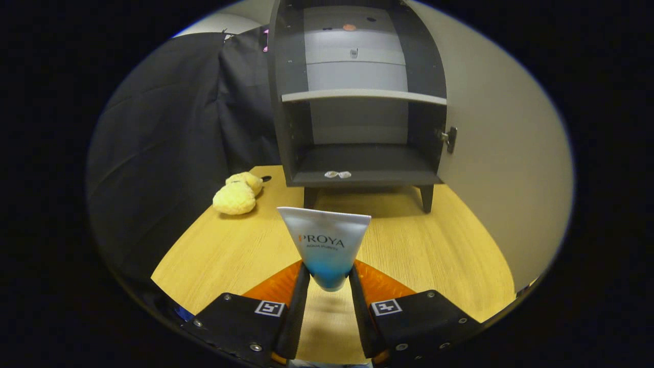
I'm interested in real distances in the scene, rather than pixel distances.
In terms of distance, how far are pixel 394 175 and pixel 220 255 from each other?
449mm

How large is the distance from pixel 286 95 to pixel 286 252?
35.8 cm

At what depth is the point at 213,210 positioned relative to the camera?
0.454m

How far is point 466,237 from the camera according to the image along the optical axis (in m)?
0.296

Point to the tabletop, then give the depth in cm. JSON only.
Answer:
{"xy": [429, 250], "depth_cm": 29.1}

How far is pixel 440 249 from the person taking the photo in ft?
0.943

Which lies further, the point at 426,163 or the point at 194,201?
the point at 194,201

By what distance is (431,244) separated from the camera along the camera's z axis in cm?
30.5

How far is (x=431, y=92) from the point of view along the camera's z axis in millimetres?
293

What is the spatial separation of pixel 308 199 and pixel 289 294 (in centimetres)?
34.1

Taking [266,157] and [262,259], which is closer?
[262,259]

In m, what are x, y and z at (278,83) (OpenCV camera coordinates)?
(-0.096, -0.226, 0.235)

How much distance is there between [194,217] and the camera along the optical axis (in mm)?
721

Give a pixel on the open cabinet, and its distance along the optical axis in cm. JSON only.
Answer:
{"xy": [359, 102], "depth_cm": 47.0}

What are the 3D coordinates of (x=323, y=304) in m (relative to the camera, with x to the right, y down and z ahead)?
(-0.013, 0.217, 0.217)

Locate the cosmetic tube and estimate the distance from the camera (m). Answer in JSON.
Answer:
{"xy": [326, 244], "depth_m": 0.095}

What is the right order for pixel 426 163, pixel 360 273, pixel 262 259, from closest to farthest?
pixel 360 273 → pixel 262 259 → pixel 426 163

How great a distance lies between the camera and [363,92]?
244mm

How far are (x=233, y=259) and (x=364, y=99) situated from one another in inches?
24.92

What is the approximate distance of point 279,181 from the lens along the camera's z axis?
58.9 cm
